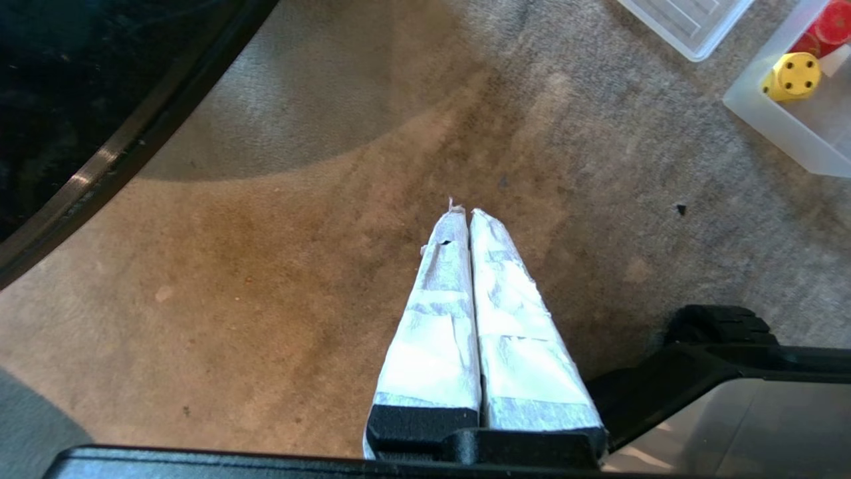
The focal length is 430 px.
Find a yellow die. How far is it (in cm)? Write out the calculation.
Position in the image: (792, 74)
Edges: (774, 64), (812, 92)
Apparent size = √((812 - 774)² + (92 - 64)²) = 47 px
Physical size ≈ 5.4 cm
Distance from the camera = focal length × physical size / apparent size = 430 × 5.4 / 47 = 49.4 cm
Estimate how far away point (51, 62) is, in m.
0.124
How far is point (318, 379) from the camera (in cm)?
61.2
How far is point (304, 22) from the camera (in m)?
0.551
